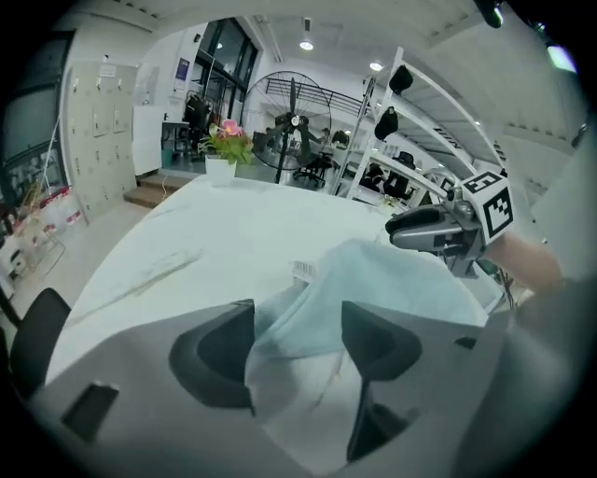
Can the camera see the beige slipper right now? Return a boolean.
False
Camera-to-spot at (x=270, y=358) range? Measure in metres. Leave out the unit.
0.084
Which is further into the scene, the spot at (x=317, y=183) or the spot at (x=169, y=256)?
spot at (x=317, y=183)
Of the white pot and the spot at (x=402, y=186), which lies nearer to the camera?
white pot
